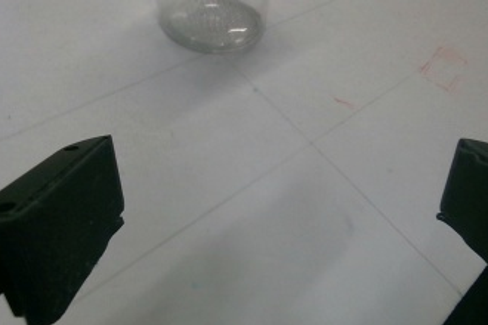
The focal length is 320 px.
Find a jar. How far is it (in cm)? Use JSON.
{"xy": [210, 24], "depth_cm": 22.5}
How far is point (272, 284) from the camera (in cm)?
14.3
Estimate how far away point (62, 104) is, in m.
0.173
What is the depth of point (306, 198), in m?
0.167
